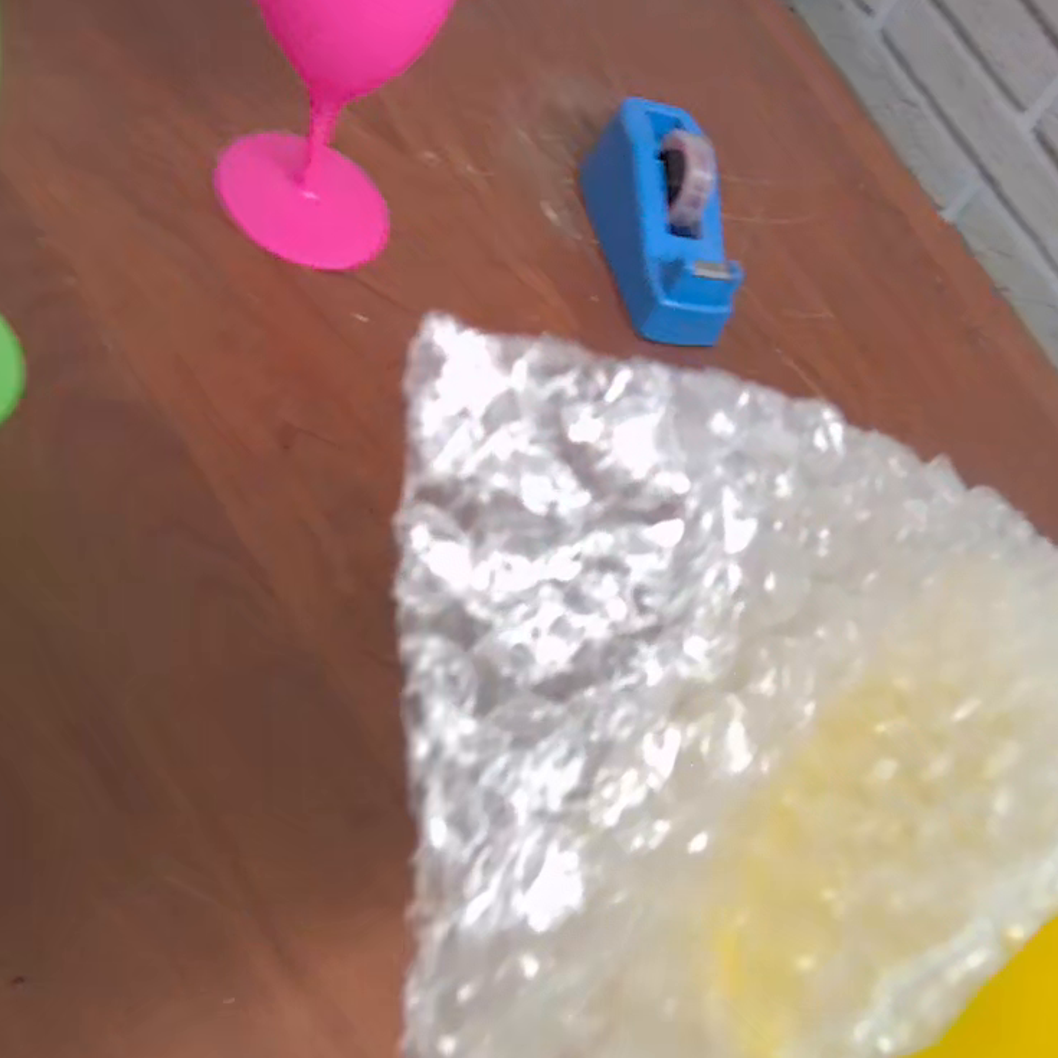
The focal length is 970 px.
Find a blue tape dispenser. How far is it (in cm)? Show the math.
Position in the image: (654, 159)
Endpoints: (629, 98), (689, 344)
Span in the image = sqrt((689 - 629)^2 + (344 - 98)^2) = 253 px
True span ≈ 12.3 cm
Depth = focal length * true span / span in the image = 970 * 12.3 / 253 = 47.2 cm
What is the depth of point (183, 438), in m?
0.362
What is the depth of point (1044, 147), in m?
0.709
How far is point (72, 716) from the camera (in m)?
0.305
